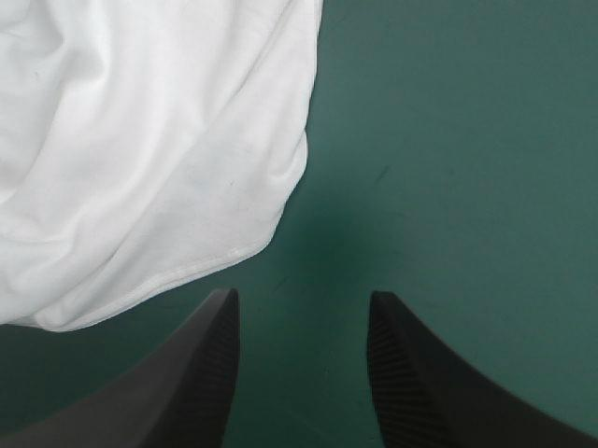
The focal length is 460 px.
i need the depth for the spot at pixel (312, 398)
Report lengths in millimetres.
~267 mm
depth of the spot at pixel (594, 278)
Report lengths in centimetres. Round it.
~26 cm
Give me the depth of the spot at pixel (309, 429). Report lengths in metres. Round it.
~0.27 m
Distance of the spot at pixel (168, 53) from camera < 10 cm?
No
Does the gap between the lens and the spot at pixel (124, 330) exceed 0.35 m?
No
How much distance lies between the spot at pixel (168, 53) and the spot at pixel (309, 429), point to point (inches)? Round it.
~9 in
